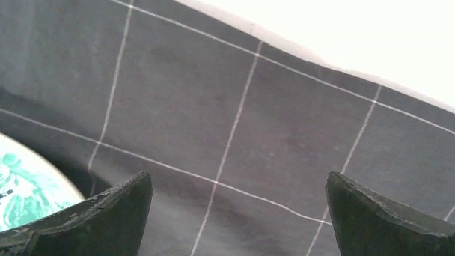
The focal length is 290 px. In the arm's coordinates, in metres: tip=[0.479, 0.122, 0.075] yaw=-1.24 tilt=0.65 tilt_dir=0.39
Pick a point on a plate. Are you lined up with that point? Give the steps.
Plate: at (35, 190)
Spot straight below the gripper: (242, 146)
Offset right in the image ≈ -0.147 m
Offset up in the image ≈ -0.030 m
Image right, in the arm's axes = (cos(yaw), sin(yaw)) = (cos(-1.24), sin(-1.24)) = (0.325, -0.946)
Image up, in the arm's axes = (-sin(yaw), cos(yaw)) = (0.946, 0.325)
Move = offset right × image right + offset up × image up = -0.147 × (0.325, -0.946) + (-0.030) × (0.946, 0.325) = (-0.076, 0.129) m
Target = tip + move = (0.479, 0.122) + (-0.076, 0.129) = (0.403, 0.251) m
Length of the move = √((-0.076)² + 0.129²) = 0.150 m
Lined up (within 0.02 m)? 0.150 ≥ 0.02, so no
